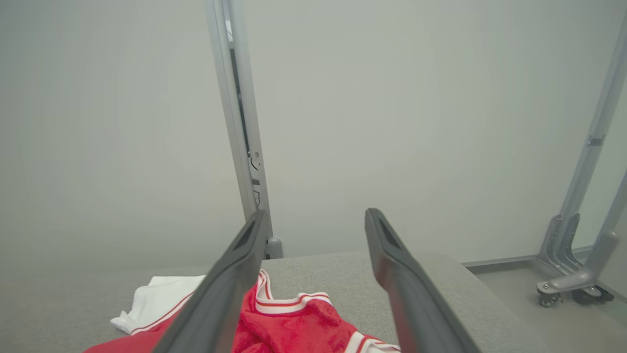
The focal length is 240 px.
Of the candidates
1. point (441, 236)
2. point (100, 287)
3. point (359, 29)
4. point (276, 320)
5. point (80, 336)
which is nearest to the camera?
point (276, 320)

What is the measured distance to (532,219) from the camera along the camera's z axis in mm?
740

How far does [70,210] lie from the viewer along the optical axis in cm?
60.1

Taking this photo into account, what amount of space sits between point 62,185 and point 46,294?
35.8cm

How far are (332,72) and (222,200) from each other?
16.57 inches

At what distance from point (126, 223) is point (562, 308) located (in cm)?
125.4

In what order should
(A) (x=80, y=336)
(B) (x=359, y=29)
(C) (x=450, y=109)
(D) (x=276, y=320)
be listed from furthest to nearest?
(C) (x=450, y=109), (B) (x=359, y=29), (A) (x=80, y=336), (D) (x=276, y=320)

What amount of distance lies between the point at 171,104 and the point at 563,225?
3.874 ft

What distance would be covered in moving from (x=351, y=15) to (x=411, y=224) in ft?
1.84

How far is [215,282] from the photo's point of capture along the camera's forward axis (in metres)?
0.07

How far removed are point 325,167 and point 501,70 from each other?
495 millimetres

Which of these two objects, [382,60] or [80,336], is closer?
[80,336]

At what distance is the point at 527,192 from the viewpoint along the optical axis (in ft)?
2.31

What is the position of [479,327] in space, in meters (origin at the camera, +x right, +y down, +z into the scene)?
(0.196, 0.154, 0.274)

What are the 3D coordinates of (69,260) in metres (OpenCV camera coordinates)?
(-0.684, 0.182, 0.654)

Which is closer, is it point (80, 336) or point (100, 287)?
point (80, 336)

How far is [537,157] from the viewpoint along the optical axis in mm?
662

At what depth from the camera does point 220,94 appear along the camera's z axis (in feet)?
1.80

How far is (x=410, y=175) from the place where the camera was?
2.173 ft

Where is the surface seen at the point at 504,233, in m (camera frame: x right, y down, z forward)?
(0.614, 0.120, 0.755)

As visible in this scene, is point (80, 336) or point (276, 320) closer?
point (276, 320)

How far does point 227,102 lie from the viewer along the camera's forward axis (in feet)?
1.83

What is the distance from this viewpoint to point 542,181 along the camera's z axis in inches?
27.24
